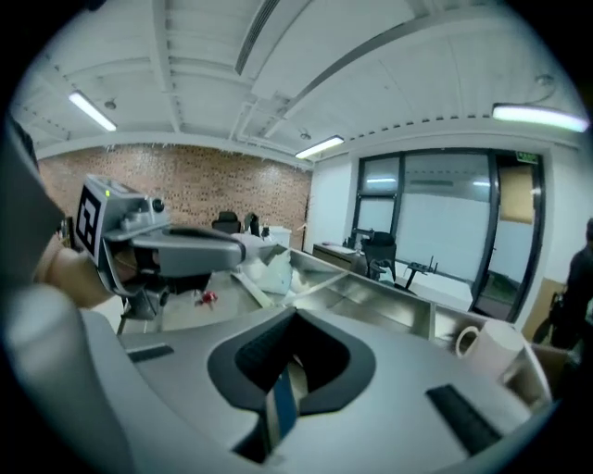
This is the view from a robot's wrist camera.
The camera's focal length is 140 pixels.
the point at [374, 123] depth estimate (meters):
1.90
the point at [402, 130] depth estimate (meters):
1.75
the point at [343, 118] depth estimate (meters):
1.96
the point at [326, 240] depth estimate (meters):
3.54
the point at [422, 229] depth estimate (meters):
2.02
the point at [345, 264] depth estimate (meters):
1.88
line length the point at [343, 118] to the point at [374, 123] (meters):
0.58
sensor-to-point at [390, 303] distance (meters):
0.29
